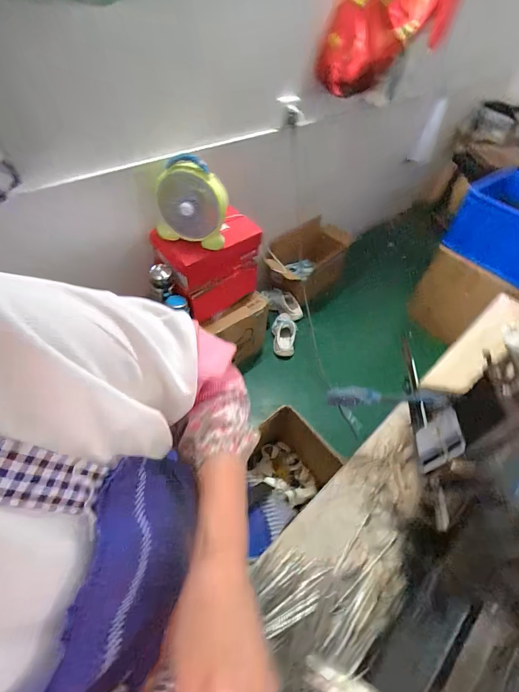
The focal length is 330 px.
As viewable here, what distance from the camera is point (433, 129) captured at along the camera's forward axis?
178.4 centimetres

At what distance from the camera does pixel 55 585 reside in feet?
0.57

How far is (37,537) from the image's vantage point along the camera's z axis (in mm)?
172

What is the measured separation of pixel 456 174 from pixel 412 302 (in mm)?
1002

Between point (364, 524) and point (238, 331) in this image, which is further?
point (238, 331)

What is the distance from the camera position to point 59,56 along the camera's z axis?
0.91 metres

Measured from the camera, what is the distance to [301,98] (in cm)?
115.2

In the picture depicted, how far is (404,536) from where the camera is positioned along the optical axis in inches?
18.30

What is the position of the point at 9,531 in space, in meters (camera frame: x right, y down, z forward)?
(-0.123, 0.091, 0.163)

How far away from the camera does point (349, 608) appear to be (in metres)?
0.41

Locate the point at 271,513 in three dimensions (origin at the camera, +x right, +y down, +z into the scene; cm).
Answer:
(1.9, 27.3, 54.1)

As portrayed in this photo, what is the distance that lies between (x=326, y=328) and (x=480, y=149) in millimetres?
1471

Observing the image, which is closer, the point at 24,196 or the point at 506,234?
the point at 24,196

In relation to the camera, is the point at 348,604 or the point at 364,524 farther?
the point at 364,524

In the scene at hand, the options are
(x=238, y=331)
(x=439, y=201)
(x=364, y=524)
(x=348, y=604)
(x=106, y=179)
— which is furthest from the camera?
(x=439, y=201)

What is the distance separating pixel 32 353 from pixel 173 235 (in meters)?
1.00

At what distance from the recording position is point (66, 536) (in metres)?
0.18

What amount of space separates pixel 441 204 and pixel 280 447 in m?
2.00

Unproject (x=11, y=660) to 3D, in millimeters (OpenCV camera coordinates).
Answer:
(-119, 151, 159)

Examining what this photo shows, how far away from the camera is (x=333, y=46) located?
1.06 metres

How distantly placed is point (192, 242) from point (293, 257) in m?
0.75

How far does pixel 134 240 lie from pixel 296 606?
109.5 centimetres

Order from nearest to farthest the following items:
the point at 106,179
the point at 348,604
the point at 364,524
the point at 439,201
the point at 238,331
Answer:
1. the point at 348,604
2. the point at 364,524
3. the point at 106,179
4. the point at 238,331
5. the point at 439,201
